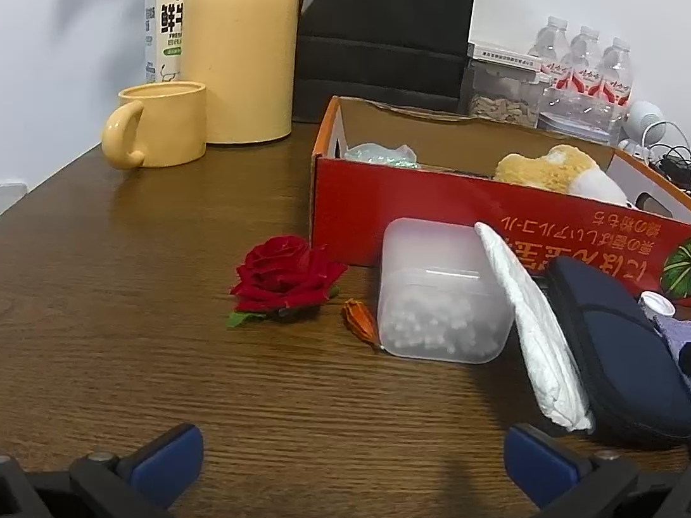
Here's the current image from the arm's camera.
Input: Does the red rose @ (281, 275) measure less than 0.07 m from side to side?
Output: Yep
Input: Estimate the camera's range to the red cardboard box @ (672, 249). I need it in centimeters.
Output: 28.7 cm
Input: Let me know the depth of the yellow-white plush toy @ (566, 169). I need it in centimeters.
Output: 37.3 cm
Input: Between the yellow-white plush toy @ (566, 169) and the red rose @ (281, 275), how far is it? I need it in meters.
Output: 0.282 m
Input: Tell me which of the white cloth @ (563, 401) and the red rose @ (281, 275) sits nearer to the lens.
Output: The white cloth
